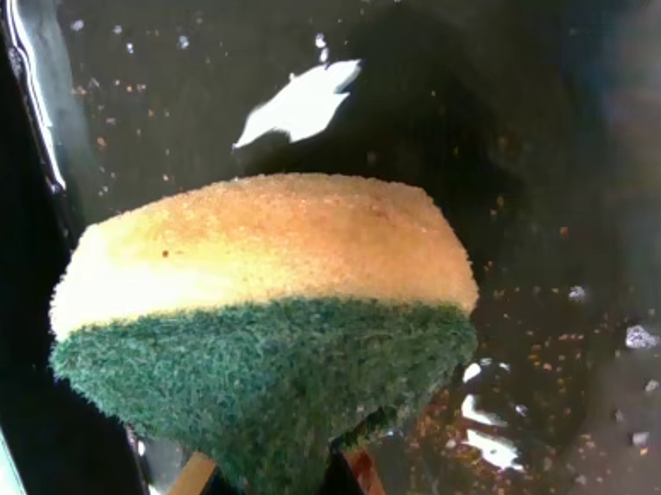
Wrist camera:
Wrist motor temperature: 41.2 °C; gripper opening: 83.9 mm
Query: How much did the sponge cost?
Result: The photo can't show what the sponge cost, so I can't tell.
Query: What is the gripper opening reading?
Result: The gripper opening reading is 83.9 mm.
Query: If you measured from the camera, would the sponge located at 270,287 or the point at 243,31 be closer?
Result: The sponge located at 270,287
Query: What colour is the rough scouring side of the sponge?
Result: The rough scouring side is dark green.
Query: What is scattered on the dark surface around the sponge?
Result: Small crumbs or bits of debris
